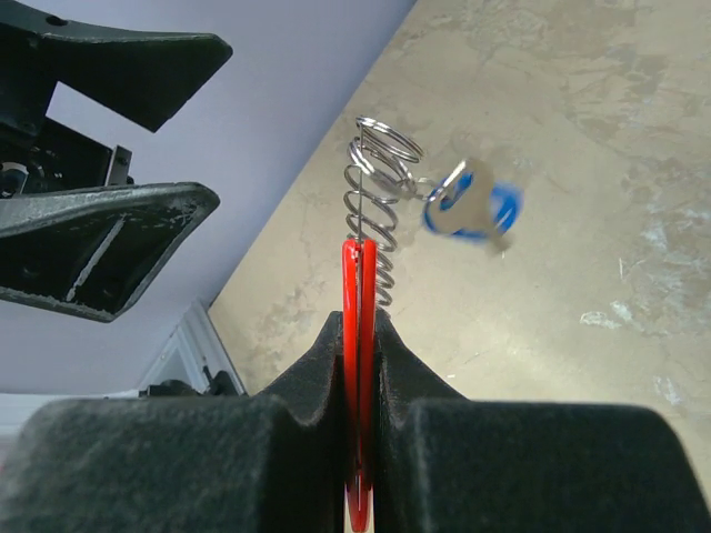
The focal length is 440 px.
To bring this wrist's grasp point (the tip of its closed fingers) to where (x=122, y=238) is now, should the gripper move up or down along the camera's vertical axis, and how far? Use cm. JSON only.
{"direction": "up", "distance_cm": 3.0}

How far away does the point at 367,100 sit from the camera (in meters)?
0.714

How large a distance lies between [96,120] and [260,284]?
0.334 m

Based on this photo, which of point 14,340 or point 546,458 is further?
point 14,340

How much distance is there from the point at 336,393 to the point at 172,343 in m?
0.853

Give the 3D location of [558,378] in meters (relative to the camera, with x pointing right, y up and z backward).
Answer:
(0.177, -0.096, -0.392)

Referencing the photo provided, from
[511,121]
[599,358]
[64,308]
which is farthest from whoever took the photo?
[511,121]

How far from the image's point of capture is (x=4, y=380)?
723mm

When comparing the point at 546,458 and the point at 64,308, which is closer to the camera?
the point at 546,458

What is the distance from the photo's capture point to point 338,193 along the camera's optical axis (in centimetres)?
68.0

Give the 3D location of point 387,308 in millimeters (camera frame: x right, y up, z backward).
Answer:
(30, -44, -543)

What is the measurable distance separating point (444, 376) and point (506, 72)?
0.386 meters

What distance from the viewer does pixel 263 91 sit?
2.310 ft

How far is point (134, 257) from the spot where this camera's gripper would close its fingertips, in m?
0.105

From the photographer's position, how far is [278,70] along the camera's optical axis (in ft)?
2.295

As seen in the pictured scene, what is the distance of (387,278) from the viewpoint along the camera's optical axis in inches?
21.66

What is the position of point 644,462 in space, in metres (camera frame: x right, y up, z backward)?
(0.020, -0.014, -0.031)

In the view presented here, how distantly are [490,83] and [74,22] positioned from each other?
1.571 feet

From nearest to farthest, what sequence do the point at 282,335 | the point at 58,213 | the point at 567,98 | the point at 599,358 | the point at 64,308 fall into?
1. the point at 58,213
2. the point at 64,308
3. the point at 599,358
4. the point at 567,98
5. the point at 282,335

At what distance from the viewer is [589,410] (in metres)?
0.033

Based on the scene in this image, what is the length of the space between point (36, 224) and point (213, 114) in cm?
59.1

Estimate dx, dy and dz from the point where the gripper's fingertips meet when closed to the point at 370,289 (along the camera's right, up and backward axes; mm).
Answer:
(3, 12, 53)

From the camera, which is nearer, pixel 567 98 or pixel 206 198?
pixel 206 198

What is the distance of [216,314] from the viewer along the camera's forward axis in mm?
792

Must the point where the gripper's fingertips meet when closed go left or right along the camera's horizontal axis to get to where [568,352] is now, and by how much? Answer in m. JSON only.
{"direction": "right", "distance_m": 0.188}

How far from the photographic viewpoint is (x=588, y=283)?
40.3 cm

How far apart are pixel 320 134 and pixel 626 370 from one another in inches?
24.51
